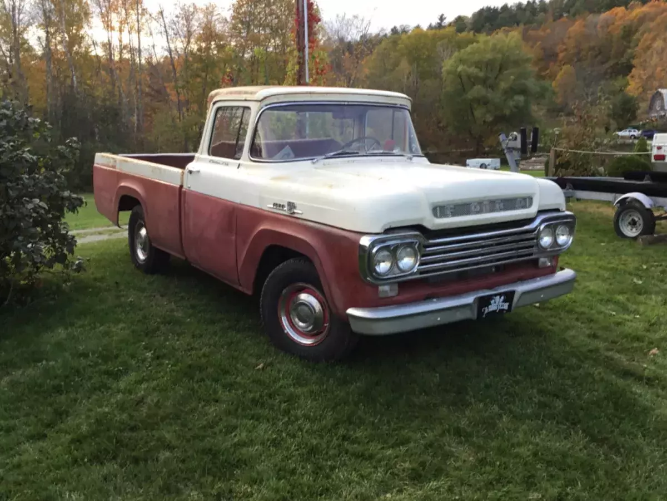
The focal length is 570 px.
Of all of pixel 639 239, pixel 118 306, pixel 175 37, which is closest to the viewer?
pixel 118 306

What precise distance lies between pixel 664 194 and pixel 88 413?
8588 millimetres

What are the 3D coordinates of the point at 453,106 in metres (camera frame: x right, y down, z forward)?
(10.43, -12.46, 49.34)

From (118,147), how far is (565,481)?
33684 millimetres

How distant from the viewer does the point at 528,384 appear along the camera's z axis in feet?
13.0

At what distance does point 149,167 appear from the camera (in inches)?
237

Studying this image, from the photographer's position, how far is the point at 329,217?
12.3ft

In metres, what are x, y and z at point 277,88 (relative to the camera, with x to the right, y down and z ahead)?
(-0.50, -1.44, 5.07)

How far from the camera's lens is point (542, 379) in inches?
160

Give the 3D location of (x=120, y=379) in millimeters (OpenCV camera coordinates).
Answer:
(-1513, 916, 4051)

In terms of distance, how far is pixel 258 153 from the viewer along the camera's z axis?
4812 millimetres

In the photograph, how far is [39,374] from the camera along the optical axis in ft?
13.4

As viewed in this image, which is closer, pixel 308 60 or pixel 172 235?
pixel 172 235

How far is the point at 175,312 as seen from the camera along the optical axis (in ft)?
17.4

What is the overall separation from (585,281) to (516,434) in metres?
3.66

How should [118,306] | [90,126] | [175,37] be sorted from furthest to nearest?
[175,37] → [90,126] → [118,306]

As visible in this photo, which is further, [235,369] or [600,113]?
[600,113]

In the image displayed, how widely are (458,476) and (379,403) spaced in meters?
0.80

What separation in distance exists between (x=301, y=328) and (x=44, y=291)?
3.06 metres

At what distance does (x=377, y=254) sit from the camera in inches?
138

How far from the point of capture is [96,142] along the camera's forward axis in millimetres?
31891

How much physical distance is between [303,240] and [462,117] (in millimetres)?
48201

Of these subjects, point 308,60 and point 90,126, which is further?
point 90,126
